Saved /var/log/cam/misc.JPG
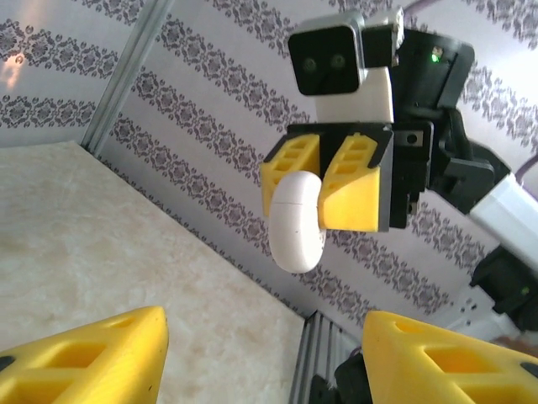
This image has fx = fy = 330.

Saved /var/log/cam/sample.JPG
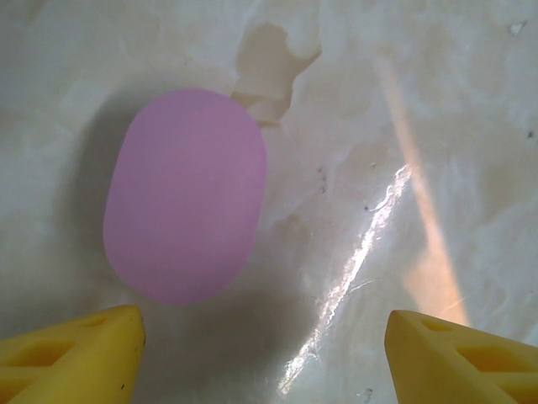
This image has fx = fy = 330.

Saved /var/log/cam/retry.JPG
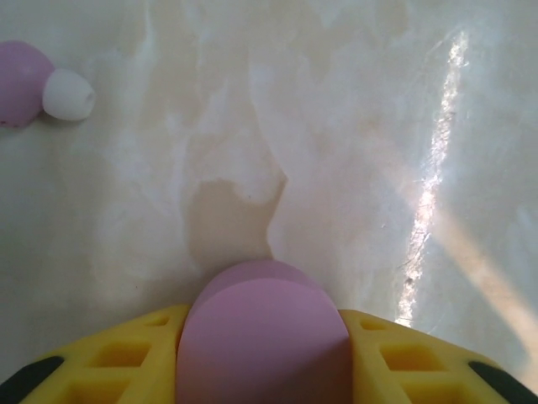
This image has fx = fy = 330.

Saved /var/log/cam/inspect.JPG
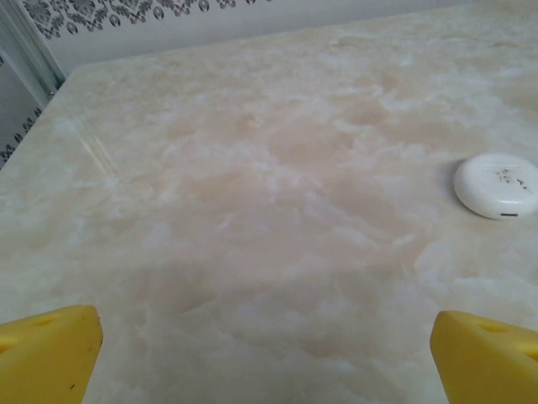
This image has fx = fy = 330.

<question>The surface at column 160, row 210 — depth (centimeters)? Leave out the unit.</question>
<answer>25.2</answer>
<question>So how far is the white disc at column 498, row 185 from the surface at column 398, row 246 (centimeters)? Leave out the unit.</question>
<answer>6.9</answer>
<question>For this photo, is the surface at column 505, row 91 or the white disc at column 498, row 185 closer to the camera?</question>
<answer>white disc at column 498, row 185</answer>
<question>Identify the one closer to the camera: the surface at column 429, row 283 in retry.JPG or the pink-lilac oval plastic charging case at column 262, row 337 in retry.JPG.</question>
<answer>pink-lilac oval plastic charging case at column 262, row 337 in retry.JPG</answer>
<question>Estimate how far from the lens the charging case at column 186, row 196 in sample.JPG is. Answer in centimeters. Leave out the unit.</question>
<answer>8.8</answer>
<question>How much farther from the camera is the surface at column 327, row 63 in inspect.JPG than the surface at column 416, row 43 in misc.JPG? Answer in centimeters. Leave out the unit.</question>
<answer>12.0</answer>
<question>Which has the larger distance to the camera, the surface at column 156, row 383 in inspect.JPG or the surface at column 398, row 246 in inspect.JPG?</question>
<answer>surface at column 398, row 246 in inspect.JPG</answer>
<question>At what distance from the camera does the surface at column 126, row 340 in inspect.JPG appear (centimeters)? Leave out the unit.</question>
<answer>18.8</answer>
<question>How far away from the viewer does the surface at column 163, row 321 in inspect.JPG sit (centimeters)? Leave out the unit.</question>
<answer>19.3</answer>
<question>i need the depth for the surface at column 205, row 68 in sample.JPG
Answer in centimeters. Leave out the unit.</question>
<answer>11.6</answer>
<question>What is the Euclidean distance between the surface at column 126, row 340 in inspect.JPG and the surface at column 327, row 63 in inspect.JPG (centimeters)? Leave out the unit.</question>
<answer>32.6</answer>
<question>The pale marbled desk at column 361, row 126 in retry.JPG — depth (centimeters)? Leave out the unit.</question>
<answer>9.4</answer>
